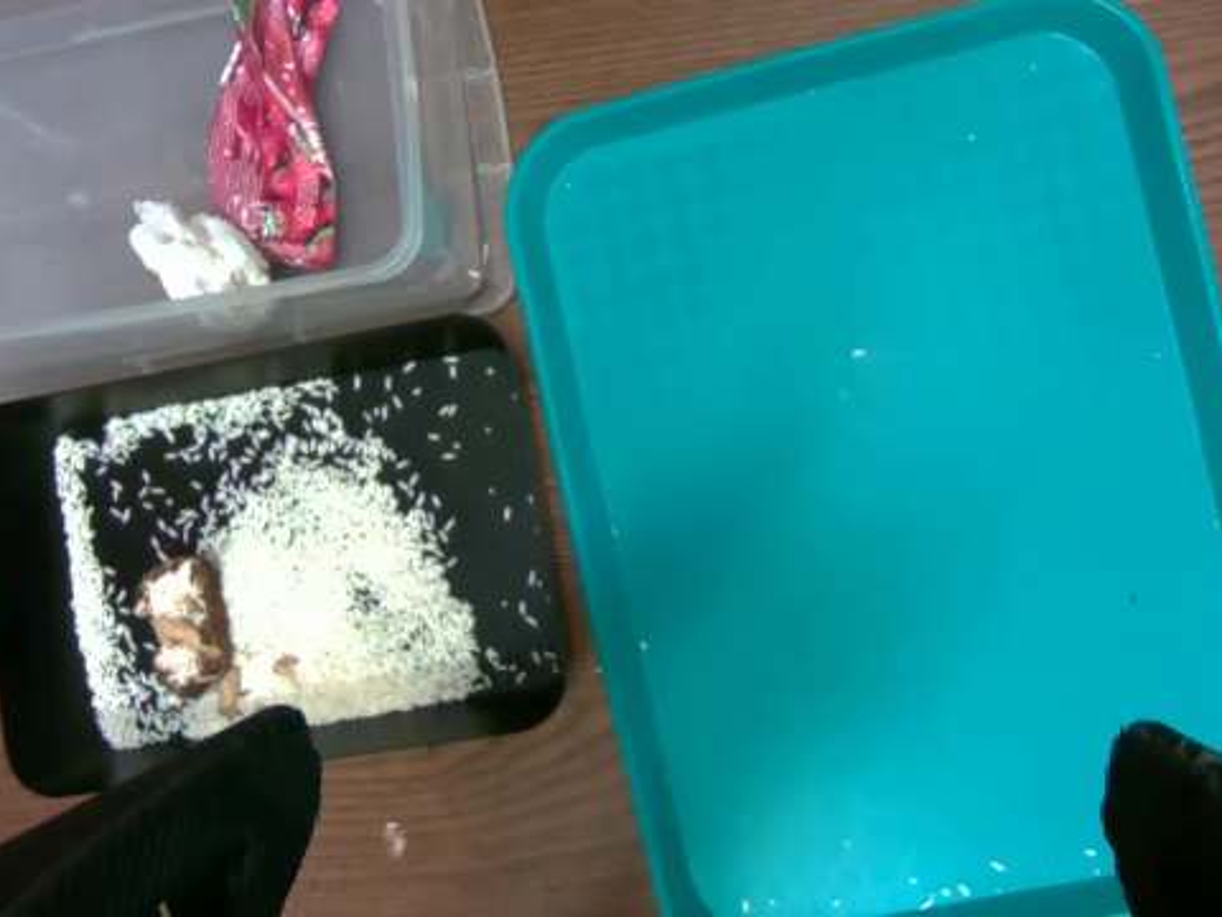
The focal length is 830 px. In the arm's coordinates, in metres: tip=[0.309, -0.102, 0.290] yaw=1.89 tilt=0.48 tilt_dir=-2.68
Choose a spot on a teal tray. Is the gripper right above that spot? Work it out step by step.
Teal tray: pixel (917, 513)
Where the gripper would land: (755, 544)
Gap right in the image ~ 0.075 m
Gap up in the image ~ 0.016 m
Image right, in the arm's axes = (cos(yaw), sin(yaw)) = (cos(1.89), sin(1.89)) = (-0.314, 0.949)
Image up, in the arm's axes = (-sin(yaw), cos(yaw)) = (-0.949, -0.314)
Move = gap right * image right + gap up * image up = 0.075 * (-0.314, 0.949) + 0.016 * (-0.949, -0.314) = (-0.039, 0.066) m
Target = tip + move = (0.309, -0.102) + (-0.039, 0.066) = (0.270, -0.036) m
Length of the move = sqrt((-0.039)**2 + 0.066**2) = 0.077 m
Lined up (within 0.02 m)? 0.077 >= 0.02, so no
